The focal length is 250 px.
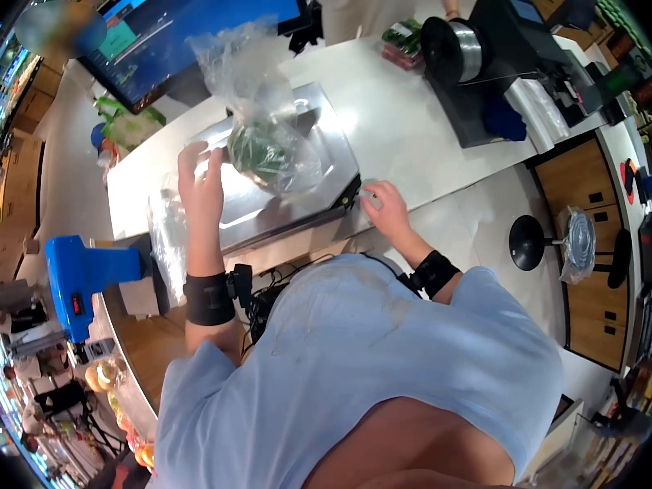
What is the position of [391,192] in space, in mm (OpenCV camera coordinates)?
(131, -103, 479)

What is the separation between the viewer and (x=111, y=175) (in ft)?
2.29

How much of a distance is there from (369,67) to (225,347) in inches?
33.63

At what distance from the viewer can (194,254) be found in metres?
0.32

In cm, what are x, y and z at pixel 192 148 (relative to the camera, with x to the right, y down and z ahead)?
(-19.5, -14.0, 31.0)

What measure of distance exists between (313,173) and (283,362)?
29.0 centimetres

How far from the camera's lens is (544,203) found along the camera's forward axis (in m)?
1.34

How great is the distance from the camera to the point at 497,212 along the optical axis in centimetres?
133.1

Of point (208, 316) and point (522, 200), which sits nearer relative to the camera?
point (208, 316)

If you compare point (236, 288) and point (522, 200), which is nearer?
point (236, 288)

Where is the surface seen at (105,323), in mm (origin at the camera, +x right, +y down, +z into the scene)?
(-740, 273, 571)

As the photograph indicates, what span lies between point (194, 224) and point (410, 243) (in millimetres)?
378

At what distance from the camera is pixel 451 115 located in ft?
1.89

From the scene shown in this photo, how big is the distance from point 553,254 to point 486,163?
4.481 feet

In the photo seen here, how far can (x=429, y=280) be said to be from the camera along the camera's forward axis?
44.9cm

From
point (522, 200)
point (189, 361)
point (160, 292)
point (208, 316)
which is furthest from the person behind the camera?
point (522, 200)

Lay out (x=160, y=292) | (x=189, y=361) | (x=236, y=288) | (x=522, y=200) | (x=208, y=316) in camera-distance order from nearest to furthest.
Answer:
(x=189, y=361) < (x=208, y=316) < (x=236, y=288) < (x=160, y=292) < (x=522, y=200)

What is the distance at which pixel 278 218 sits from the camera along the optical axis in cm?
48.5

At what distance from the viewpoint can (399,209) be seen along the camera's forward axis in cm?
47.6

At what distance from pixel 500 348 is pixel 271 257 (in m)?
0.54

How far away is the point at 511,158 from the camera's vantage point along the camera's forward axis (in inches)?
23.32

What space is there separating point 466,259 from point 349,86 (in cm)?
121.1

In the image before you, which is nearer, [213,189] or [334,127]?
[213,189]
